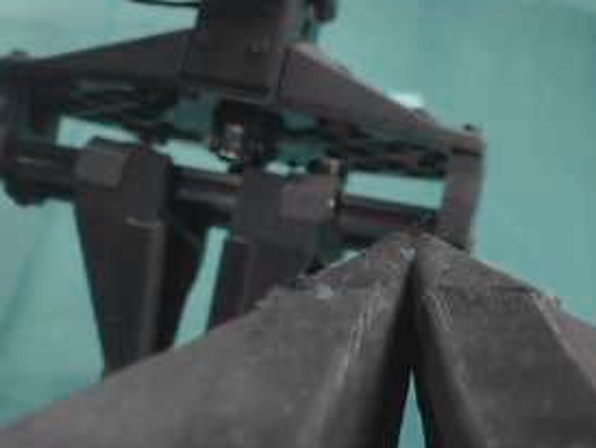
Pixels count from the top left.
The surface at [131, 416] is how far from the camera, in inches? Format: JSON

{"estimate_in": 2.7}

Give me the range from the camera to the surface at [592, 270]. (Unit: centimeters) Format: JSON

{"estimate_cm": 51.7}

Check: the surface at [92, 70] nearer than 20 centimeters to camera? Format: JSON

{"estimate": false}

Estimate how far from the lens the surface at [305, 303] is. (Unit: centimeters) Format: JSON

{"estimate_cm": 9.3}

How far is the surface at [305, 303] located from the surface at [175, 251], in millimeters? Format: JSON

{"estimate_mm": 266}

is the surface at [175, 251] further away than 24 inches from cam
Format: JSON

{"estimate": false}

